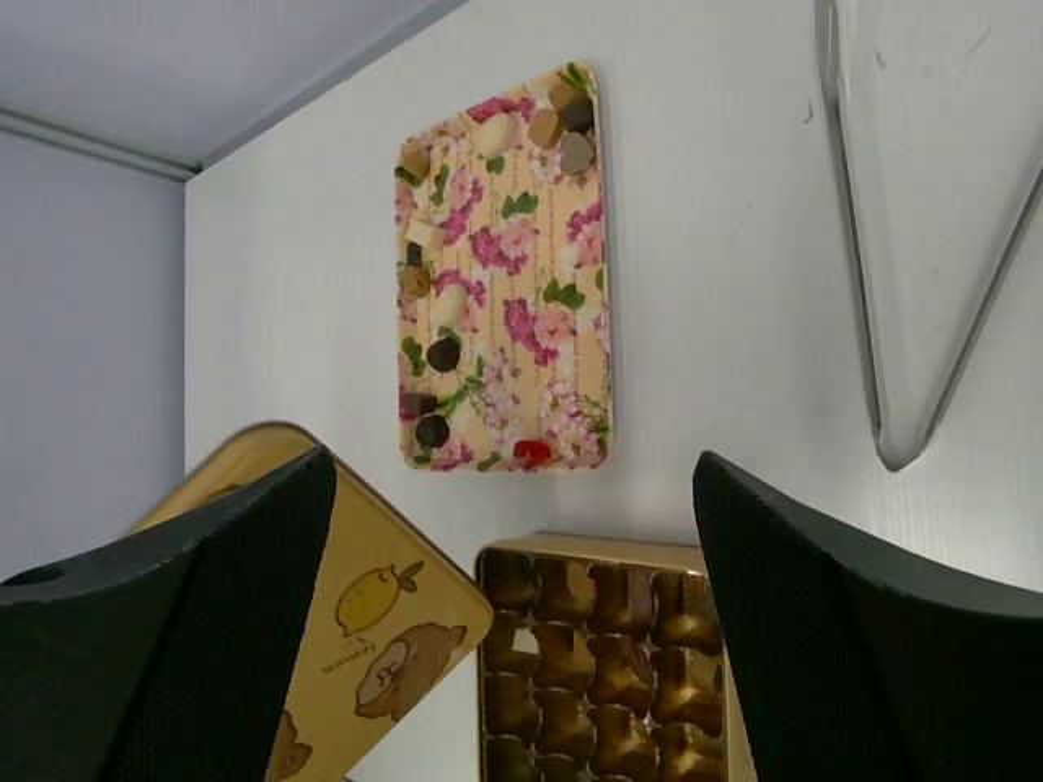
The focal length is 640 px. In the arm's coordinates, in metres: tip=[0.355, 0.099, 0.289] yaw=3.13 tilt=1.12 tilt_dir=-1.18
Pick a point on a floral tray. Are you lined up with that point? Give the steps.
Floral tray: at (507, 277)
Going straight down, the gripper lands at: (820, 463)
Gap right in the picture ≈ -0.221 m
Gap up in the picture ≈ 0.142 m
Picture right, in the arm's axes = (cos(yaw), sin(yaw)) = (cos(3.13), sin(3.13)) = (-1.000, 0.012)
Picture up, in the arm's axes = (-sin(yaw), cos(yaw)) = (-0.012, -1.000)
Move = gap right · picture right + gap up · picture up = -0.221 · (-1.000, 0.012) + 0.142 · (-0.012, -1.000) = (0.219, -0.145) m
Target = tip + move = (0.355, 0.099) + (0.219, -0.145) = (0.574, -0.046) m
Length of the move = √(0.219² + (-0.145)²) = 0.263 m
Lined up (within 0.02 m)? 0.263 ≥ 0.02, so no
